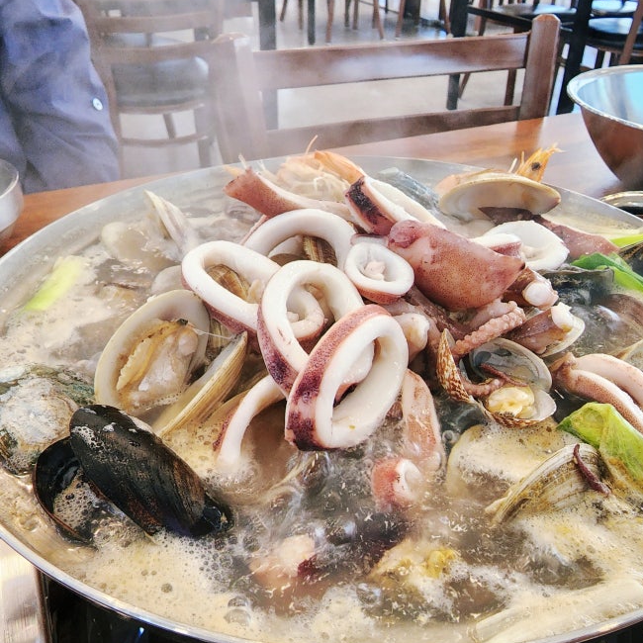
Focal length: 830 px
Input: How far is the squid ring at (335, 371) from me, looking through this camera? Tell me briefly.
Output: Its depth is about 16.6 in.
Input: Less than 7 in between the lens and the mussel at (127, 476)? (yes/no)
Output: no
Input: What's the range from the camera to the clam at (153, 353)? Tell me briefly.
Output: The camera is 18.5 in from the clam at (153, 353).
